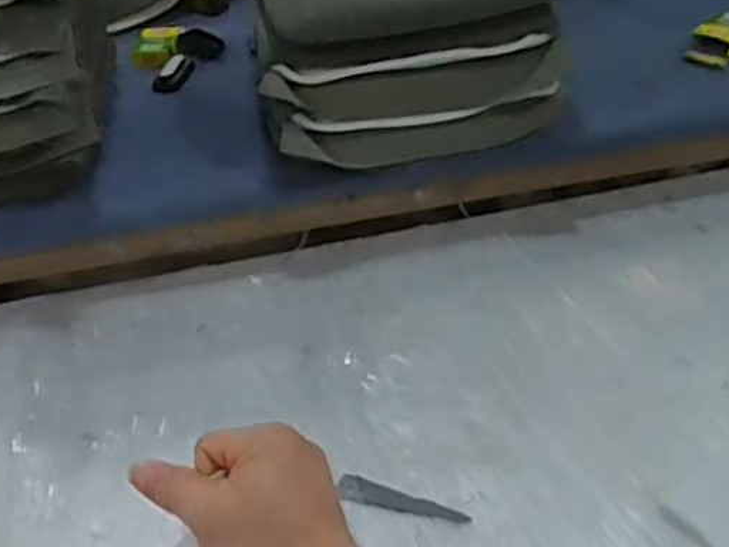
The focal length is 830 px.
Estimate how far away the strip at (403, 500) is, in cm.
96.9
